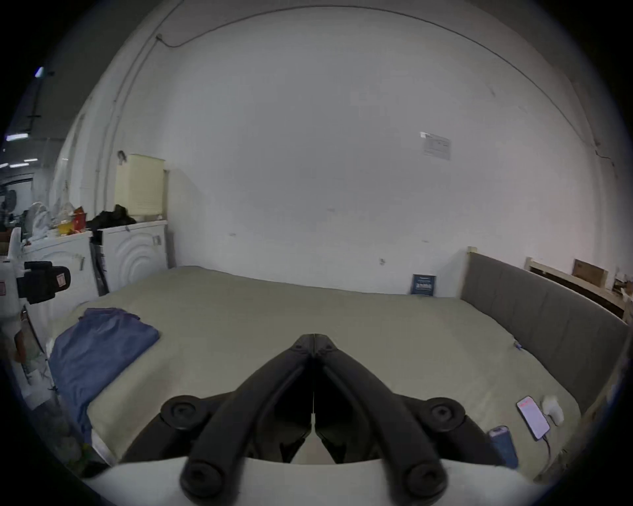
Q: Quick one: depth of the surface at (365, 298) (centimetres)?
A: 97.3 cm
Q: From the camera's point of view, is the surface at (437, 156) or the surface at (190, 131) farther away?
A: the surface at (190, 131)
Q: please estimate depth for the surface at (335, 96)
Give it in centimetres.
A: 94.5 cm
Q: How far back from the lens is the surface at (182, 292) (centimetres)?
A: 79.8 cm
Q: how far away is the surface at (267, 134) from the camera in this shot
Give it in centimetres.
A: 104.2 cm
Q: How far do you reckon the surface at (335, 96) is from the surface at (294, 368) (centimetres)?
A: 140.0 cm
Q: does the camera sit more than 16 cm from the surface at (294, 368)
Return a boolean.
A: false
